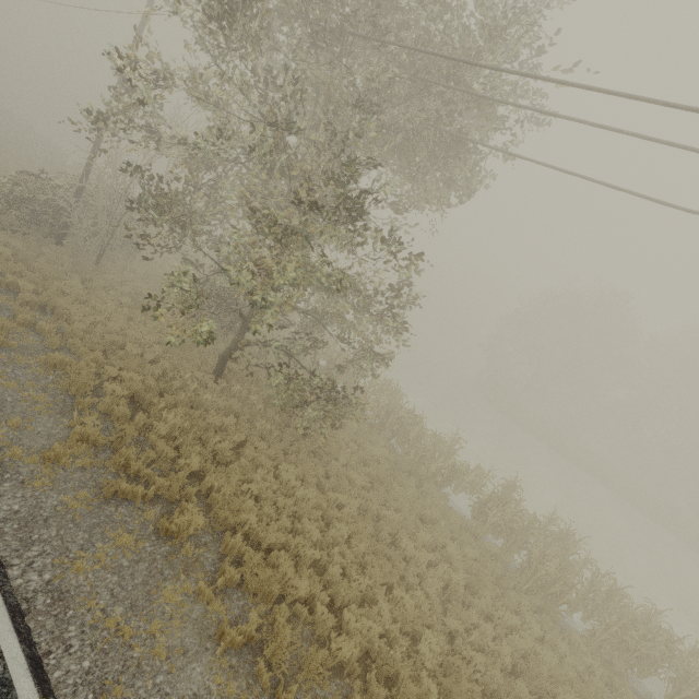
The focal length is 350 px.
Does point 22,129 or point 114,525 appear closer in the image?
point 114,525

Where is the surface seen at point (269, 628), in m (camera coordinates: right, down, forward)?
(-1.36, 4.72, 5.91)

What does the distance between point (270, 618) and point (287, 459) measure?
16.2ft

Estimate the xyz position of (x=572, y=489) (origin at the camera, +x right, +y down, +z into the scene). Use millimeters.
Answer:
(16336, 10265, 25562)

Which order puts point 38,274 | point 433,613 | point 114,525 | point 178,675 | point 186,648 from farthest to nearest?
point 38,274 > point 433,613 > point 114,525 > point 186,648 > point 178,675

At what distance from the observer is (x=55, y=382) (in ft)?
30.1

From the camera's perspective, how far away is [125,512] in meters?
7.07

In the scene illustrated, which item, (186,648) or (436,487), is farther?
(436,487)

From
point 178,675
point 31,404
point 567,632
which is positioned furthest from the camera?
point 567,632

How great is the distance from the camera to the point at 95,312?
13.0 meters

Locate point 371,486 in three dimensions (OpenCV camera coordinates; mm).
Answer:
(800, 4899, 12492)

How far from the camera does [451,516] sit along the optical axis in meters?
12.5

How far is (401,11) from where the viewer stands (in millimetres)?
8312

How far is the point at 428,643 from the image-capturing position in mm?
7953

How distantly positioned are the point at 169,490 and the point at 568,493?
87.0 ft

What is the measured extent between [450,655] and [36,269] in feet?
61.6

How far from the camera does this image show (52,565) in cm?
570

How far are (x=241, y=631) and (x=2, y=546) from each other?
4.08 metres

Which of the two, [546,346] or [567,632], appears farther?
[546,346]

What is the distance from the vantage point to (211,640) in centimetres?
587

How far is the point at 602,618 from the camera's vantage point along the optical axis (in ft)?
39.8

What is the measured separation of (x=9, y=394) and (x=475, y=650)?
12.7 meters

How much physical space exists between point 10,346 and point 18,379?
5.25 feet
